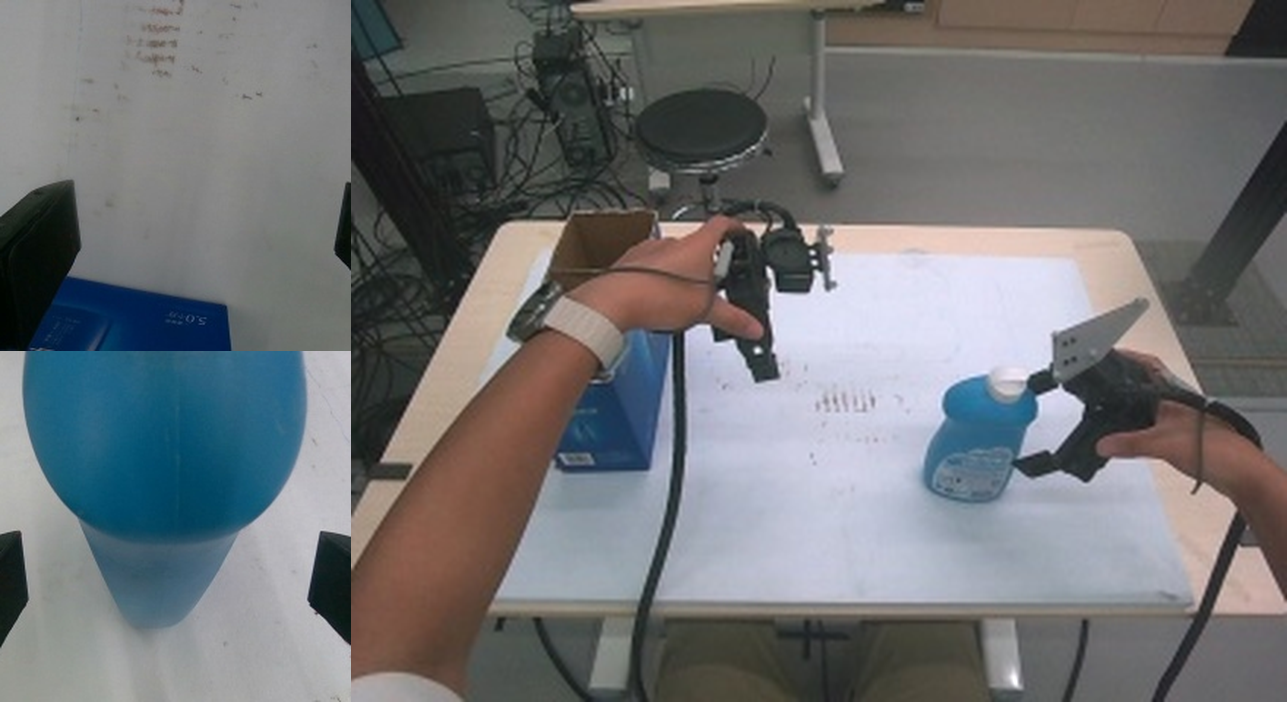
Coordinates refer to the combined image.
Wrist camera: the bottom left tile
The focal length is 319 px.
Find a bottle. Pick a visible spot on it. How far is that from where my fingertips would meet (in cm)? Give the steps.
Where the fingertips would meet: at (162, 544), depth ≈ 11.2 cm
Bottle: at (164, 461), depth ≈ 4.6 cm
Ahead = object depth − fingertip depth = 4.6 − 11.2 = -6.6 cm
Right of the fingertips ≈ -0.5 cm
Down from the fingertips ≈ -1.6 cm
Distance = √(ahead² + right² + down²) = √((-6.6)² + (-0.5)² + (-1.6)²) = 6.8 cm
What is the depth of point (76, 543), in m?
0.216
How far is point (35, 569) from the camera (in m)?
0.210
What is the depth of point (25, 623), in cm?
19.7
